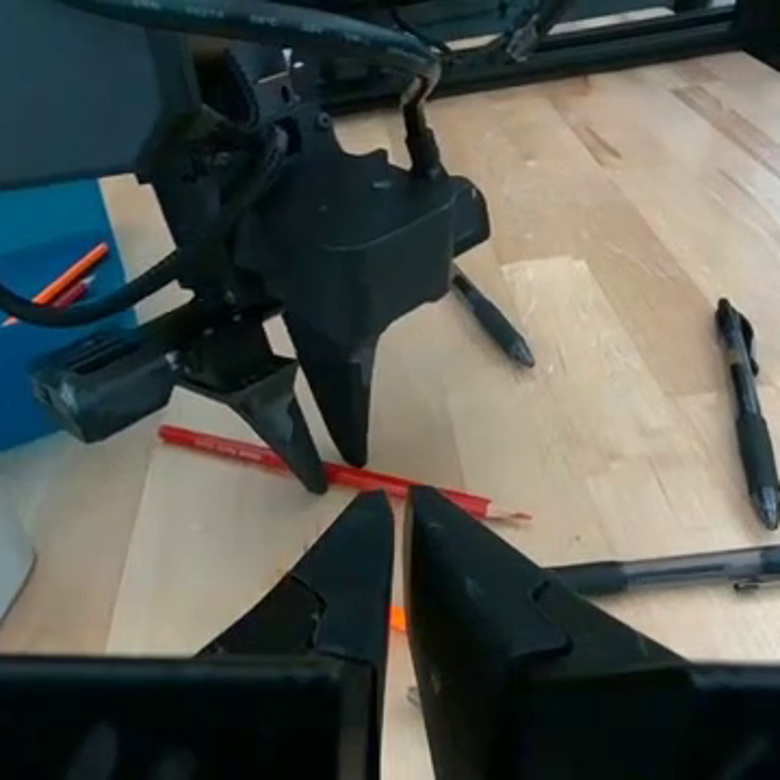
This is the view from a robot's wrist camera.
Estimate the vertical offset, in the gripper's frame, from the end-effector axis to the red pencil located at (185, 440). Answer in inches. 3 in down.
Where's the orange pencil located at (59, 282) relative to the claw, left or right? Left.
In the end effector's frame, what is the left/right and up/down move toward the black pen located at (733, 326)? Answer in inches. 7 in right, then 1 in down.
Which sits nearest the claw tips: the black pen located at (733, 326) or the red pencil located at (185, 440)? The red pencil.
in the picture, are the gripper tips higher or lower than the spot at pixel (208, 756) Higher.
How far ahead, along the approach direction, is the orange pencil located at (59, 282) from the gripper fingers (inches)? 14 in.
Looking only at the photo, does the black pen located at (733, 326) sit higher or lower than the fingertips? Higher.
